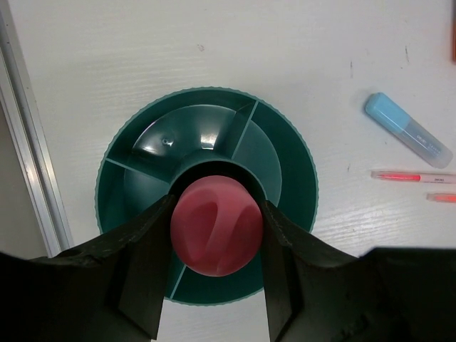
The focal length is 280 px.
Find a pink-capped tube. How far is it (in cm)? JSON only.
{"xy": [216, 229], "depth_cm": 12.0}
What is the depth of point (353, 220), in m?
0.308
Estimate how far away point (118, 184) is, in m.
0.216
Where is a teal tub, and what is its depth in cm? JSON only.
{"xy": [296, 174], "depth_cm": 21.8}
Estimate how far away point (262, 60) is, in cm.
27.1
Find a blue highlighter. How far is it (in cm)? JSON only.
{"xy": [407, 130], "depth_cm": 28.6}
